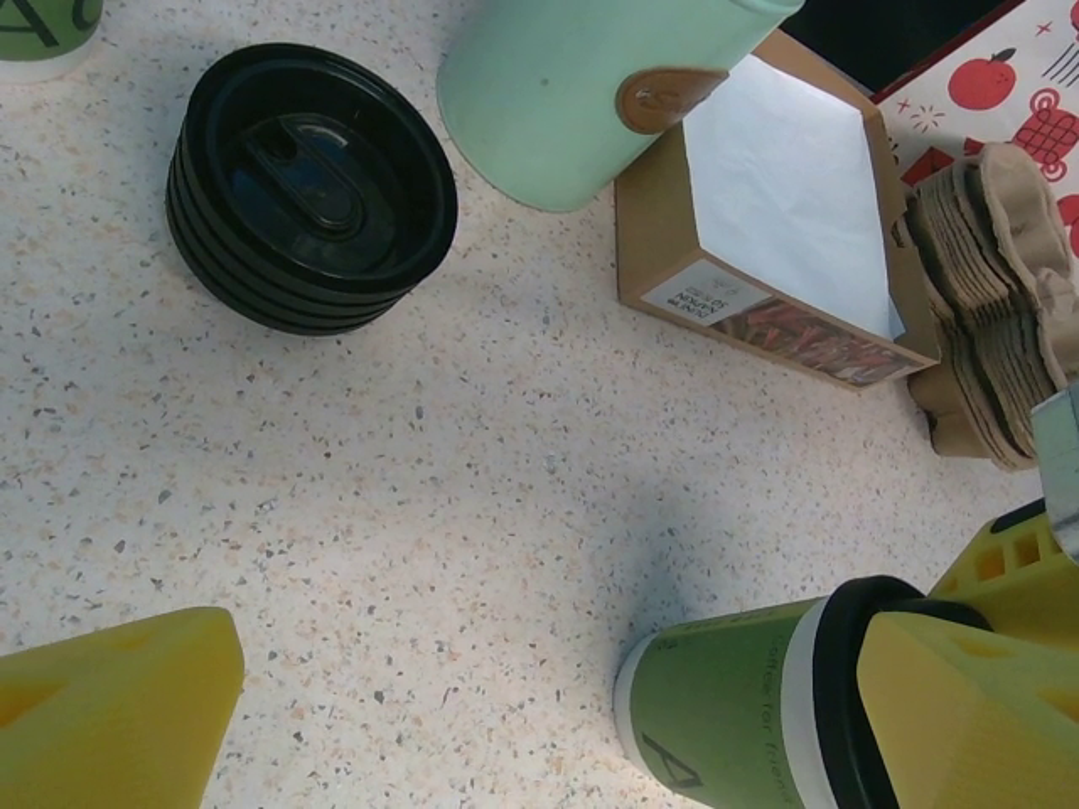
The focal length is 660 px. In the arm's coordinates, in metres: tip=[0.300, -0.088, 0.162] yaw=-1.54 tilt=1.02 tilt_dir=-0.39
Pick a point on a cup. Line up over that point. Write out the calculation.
Cup: at (46, 34)
Going straight down, the gripper lands at: (289, 667)
Offset right in the picture ≈ -0.111 m
Offset up in the picture ≈ 0.183 m
Picture right, in the arm's axes = (cos(yaw), sin(yaw)) = (cos(-1.54), sin(-1.54)) = (0.031, -1.000)
Picture up, in the arm's axes = (-sin(yaw), cos(yaw)) = (1.000, 0.031)
Move = offset right · picture right + offset up · picture up = -0.111 · (0.031, -1.000) + 0.183 · (1.000, 0.031) = (0.180, 0.117) m
New position = tip + move = (0.300, -0.088) + (0.180, 0.117) = (0.480, 0.029) m
Distance to move = √(0.180² + 0.117²) = 0.215 m
Lined up already (within 0.02 m)? 0.215 ≥ 0.02, so no
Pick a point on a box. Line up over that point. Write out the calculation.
Box: at (665, 265)
Going straight down, the gripper lands at: (289, 667)
Offset right in the picture ≈ 0.140 m
Offset up in the picture ≈ 0.186 m
Picture right, in the arm's axes = (cos(yaw), sin(yaw)) = (cos(-1.54), sin(-1.54)) = (0.031, -1.000)
Picture up, in the arm's axes = (-sin(yaw), cos(yaw)) = (1.000, 0.031)
Move = offset right · picture right + offset up · picture up = 0.140 · (0.031, -1.000) + 0.186 · (1.000, 0.031) = (0.190, -0.134) m
New position = tip + move = (0.300, -0.088) + (0.190, -0.134) = (0.490, -0.222) m
Distance to move = √(0.190² + (-0.134)²) = 0.232 m
Lined up already (within 0.02 m)? 0.232 ≥ 0.02, so no
